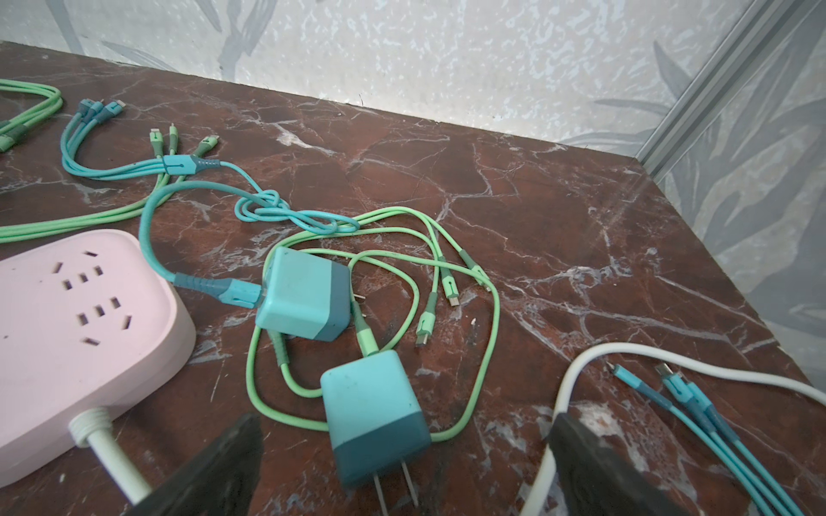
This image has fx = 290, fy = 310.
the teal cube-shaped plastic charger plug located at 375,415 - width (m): 0.040
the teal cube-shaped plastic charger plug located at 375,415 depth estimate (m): 0.129
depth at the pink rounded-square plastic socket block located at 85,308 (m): 0.140
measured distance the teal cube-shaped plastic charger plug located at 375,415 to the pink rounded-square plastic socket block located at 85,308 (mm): 148
